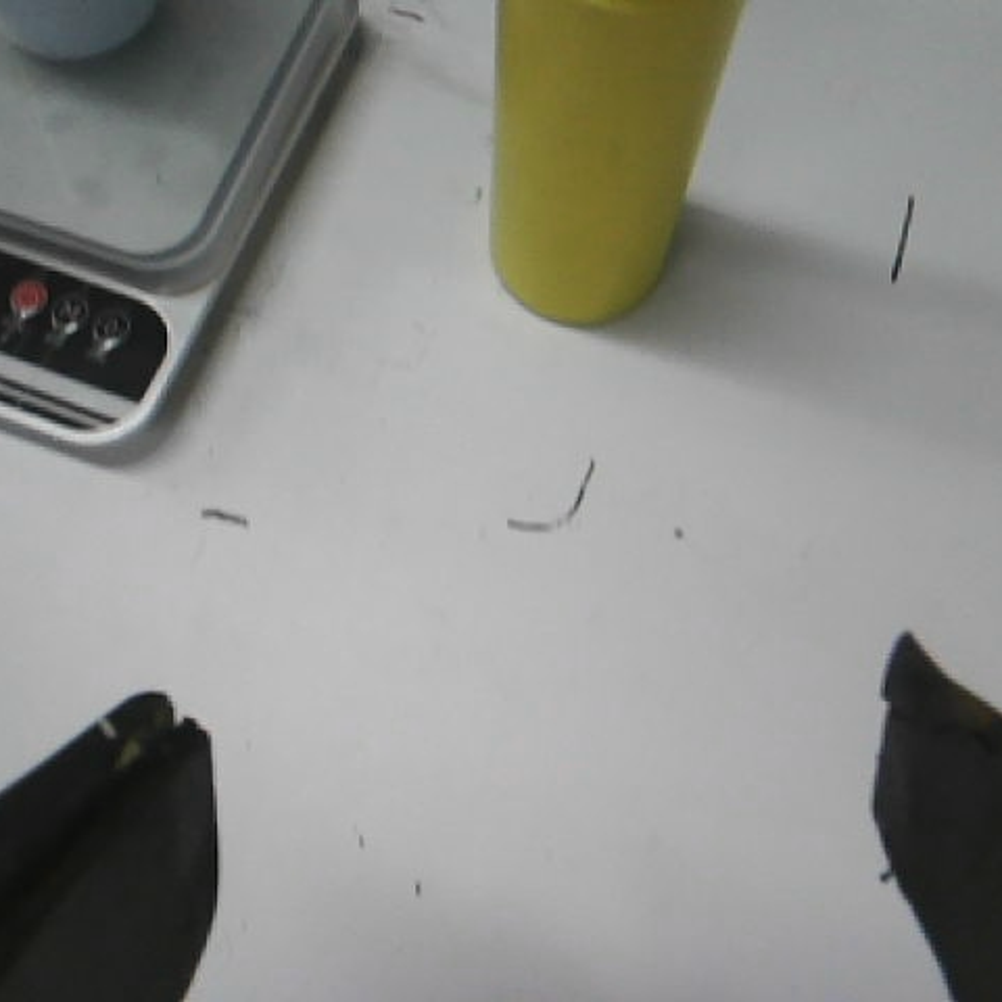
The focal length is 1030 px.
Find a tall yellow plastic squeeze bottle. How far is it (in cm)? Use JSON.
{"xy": [604, 82], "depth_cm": 25.8}
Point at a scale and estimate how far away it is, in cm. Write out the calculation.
Pixel: (57, 213)
Endpoints: (106, 57), (106, 443)
Span in pixels = 443 - 57 = 386 px
Real span ≈ 13.4 cm
Distance = focal length · real span / span in pixels = 1030 · 13.4 / 386 = 35.8 cm
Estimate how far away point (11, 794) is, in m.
0.09
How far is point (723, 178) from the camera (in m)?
0.40
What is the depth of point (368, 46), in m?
0.41
